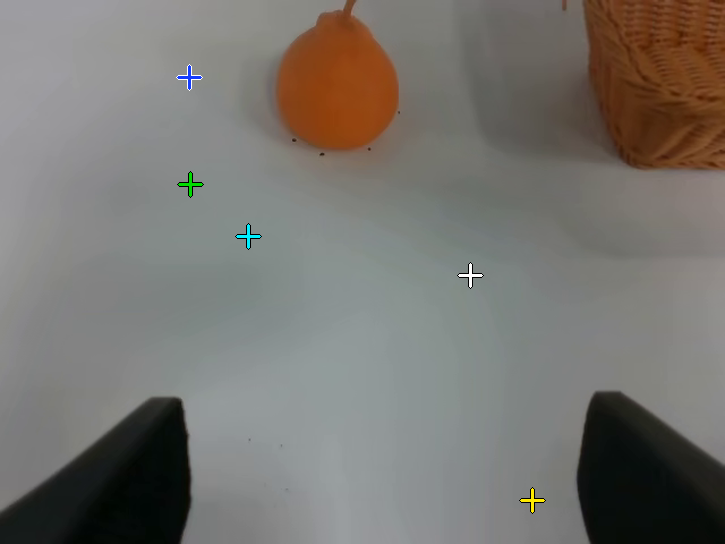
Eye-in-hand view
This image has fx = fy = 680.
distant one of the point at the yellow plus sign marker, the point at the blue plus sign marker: The point at the blue plus sign marker.
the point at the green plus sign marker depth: 0.46 meters.
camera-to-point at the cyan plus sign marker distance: 0.44 meters.
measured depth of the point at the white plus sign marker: 0.43 meters.
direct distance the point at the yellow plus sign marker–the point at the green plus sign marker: 0.29 meters.
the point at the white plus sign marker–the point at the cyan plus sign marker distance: 0.14 meters.
